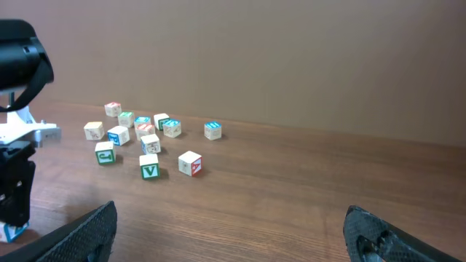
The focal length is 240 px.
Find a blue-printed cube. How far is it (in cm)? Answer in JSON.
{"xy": [212, 126], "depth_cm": 52.4}
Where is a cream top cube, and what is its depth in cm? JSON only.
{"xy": [148, 159], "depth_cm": 39.8}
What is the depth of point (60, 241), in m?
0.064
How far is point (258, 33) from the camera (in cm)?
52.5
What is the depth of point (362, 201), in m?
0.367
